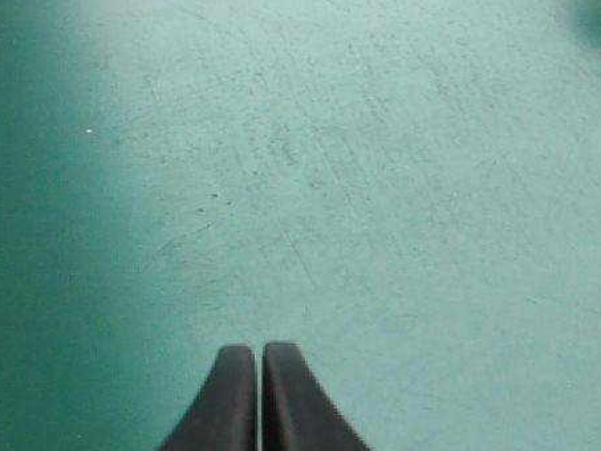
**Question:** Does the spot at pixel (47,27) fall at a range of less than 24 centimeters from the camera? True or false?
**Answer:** False

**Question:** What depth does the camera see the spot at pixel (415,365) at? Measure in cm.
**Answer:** Depth: 32.0 centimeters.

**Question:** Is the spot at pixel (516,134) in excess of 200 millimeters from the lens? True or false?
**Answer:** True

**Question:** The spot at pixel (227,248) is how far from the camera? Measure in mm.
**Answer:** It's 361 millimeters away.

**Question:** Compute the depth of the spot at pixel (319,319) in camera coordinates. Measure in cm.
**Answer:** 33.5 centimeters.

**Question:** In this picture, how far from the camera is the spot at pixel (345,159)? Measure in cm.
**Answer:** The depth is 40.7 centimeters.

